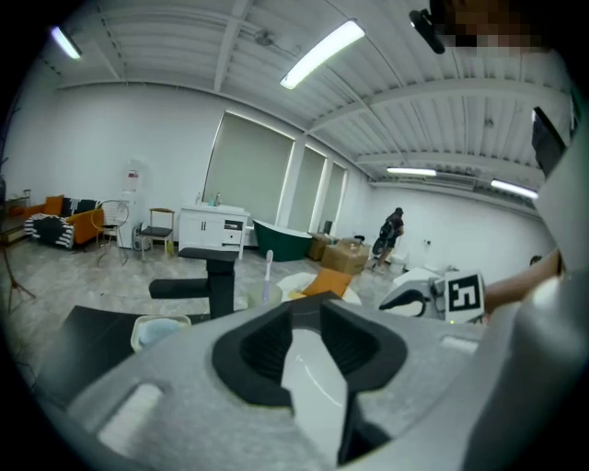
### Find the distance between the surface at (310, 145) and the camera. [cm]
It's about 290.7cm away.

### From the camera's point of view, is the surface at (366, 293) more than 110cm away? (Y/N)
Y

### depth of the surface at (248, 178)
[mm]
Somewhere near 2468mm.

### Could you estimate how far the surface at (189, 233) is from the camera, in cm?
163.6cm from the camera.

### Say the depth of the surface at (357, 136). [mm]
2504mm.

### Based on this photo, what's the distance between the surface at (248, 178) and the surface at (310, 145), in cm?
That's roughly 161.5cm.

